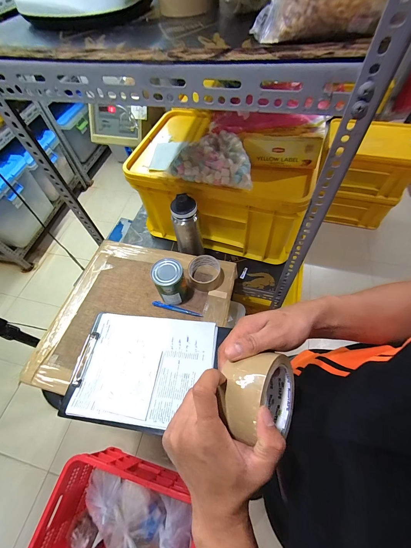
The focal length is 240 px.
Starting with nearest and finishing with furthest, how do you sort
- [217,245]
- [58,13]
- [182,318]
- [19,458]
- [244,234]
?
[58,13]
[182,318]
[244,234]
[217,245]
[19,458]

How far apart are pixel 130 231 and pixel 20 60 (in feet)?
1.946

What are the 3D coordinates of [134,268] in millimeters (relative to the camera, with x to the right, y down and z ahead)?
(-201, -16, 677)

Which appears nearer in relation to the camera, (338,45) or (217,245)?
(338,45)

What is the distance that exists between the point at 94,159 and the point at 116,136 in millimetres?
1380

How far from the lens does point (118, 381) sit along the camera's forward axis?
0.504 m

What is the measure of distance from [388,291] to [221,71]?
1.212ft

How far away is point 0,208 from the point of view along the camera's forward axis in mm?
1466

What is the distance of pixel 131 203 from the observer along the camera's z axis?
2161 mm

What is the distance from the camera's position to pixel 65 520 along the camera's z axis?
0.954 meters

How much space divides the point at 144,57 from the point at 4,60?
238mm

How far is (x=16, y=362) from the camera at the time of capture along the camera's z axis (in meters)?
1.451

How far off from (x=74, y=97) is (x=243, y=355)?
46.6cm

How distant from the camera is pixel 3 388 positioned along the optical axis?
4.545 ft

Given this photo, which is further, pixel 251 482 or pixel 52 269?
pixel 52 269

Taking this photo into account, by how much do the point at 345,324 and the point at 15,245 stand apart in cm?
208.3

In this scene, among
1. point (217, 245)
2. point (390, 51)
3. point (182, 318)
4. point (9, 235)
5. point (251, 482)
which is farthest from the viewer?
point (9, 235)

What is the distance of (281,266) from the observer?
781 millimetres

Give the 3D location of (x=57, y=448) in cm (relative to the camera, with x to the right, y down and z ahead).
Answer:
(-77.0, 91.1, 124.2)

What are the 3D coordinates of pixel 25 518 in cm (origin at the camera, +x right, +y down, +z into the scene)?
(-83.2, 113.1, 109.8)

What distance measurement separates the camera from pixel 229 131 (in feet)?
2.023

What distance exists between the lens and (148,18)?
0.377 metres

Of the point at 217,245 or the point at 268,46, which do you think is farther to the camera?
the point at 217,245
